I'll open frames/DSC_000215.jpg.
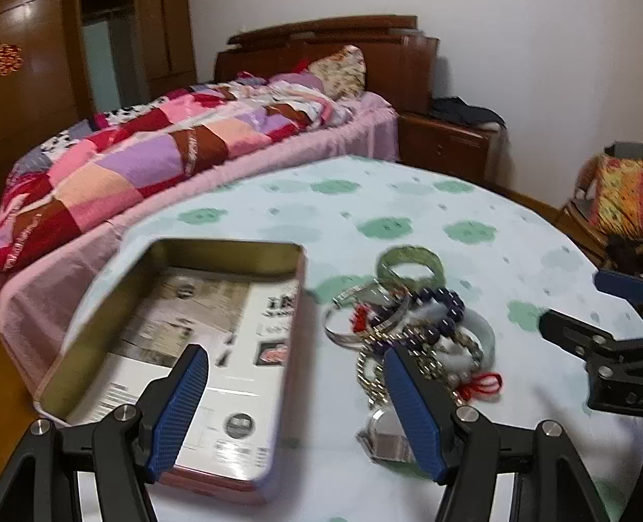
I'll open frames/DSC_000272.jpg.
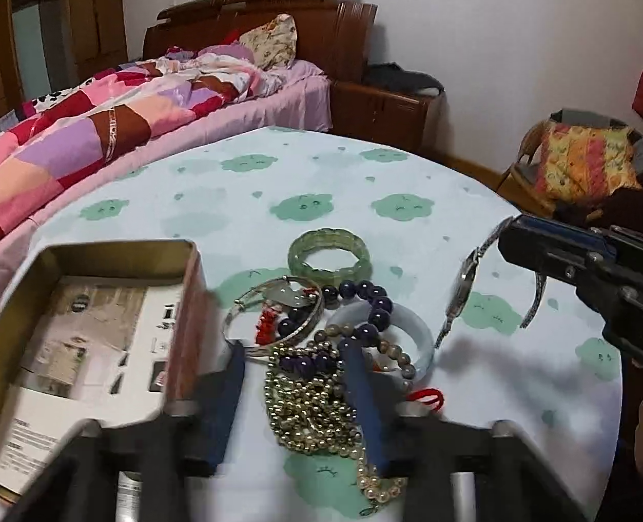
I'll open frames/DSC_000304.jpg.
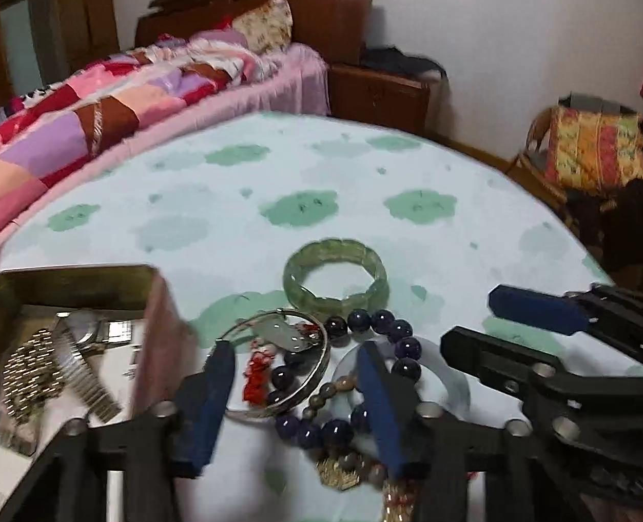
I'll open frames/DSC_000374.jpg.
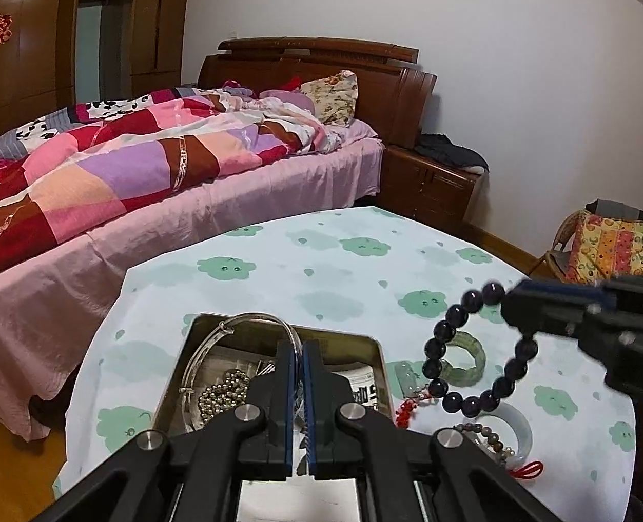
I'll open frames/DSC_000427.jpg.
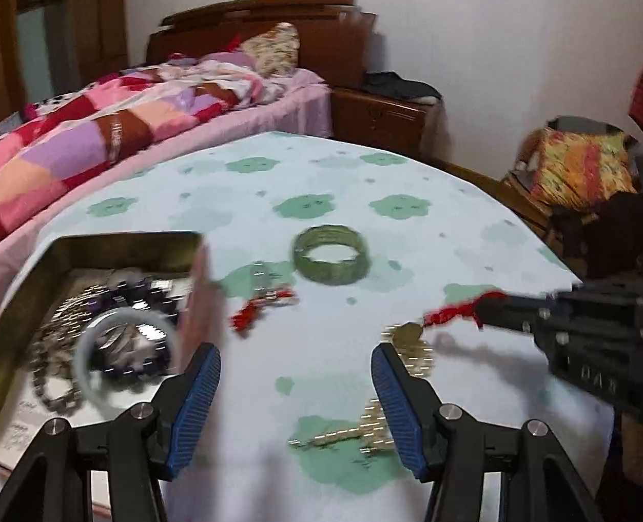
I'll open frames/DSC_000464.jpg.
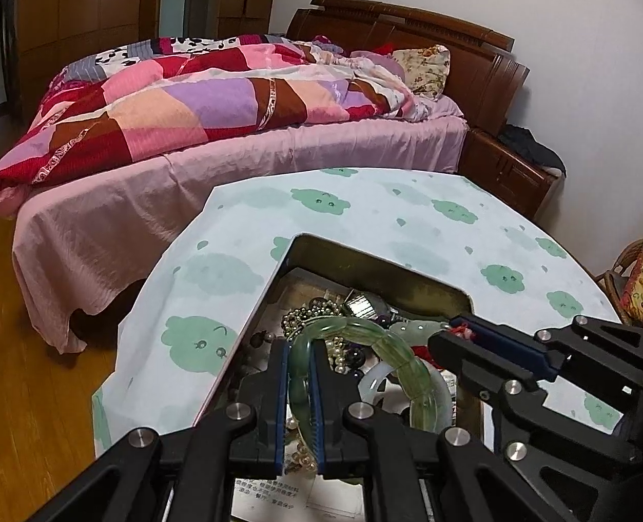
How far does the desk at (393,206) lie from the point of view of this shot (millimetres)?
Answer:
That's 375 millimetres.
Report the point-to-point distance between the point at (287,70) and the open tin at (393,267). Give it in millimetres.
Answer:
It comes to 1080 millimetres.
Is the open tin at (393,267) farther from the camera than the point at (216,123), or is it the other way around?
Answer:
The farther one is the point at (216,123).
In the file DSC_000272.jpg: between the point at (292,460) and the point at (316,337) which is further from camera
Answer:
The point at (316,337) is the farther one.
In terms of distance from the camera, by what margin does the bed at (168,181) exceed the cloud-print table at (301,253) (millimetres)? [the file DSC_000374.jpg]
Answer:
393 millimetres behind.
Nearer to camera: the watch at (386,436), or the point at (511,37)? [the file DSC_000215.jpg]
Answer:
Pretty sure it's the watch at (386,436).
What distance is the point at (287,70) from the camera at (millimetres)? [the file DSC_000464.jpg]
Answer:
Roughly 1023 millimetres from the viewpoint.
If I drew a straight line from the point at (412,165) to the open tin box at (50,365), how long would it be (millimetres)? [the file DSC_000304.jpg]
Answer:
360 millimetres or so.
